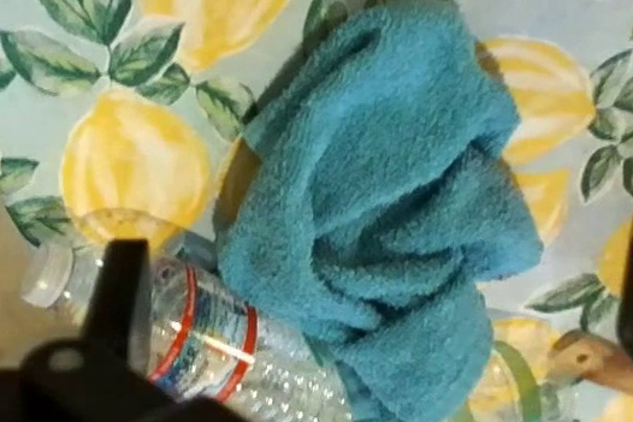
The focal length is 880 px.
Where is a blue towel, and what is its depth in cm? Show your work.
Pixel: (383, 218)
Endpoints: (278, 317), (516, 116)
Size in pixels = √((516 − 278)² + (317 − 116)²) = 312 px
Physical size ≈ 13.5 cm
Depth = focal length × physical size ÷ size in pixels = 880 × 13.5 ÷ 312 = 38.1 cm
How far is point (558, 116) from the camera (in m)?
0.42
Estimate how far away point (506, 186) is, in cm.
39.9
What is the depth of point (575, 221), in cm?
46.1
